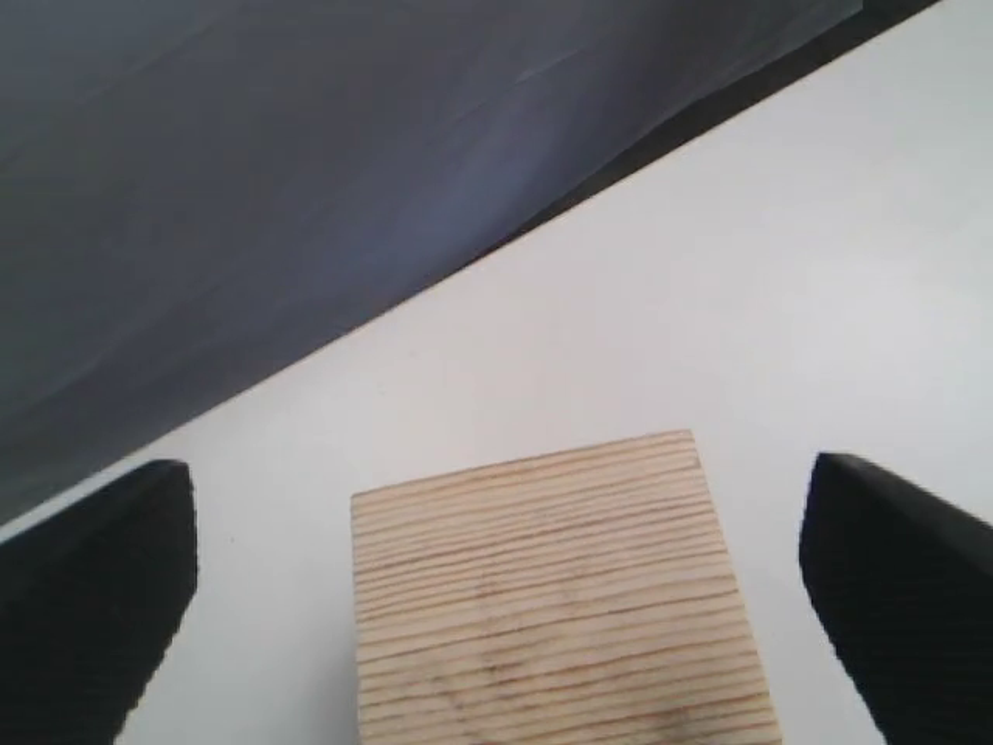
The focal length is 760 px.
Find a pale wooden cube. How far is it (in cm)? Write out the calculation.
Pixel: (550, 598)
Endpoints: (357, 602), (735, 587)
Span in pixels = √((735 - 357)² + (602 - 587)²) = 378 px
Real span ≈ 7.9 cm
Distance = focal length · real span / span in pixels = 760 · 7.9 / 378 = 15.9 cm
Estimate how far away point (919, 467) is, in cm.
23.7
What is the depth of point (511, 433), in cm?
26.9
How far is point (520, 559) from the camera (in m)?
0.16
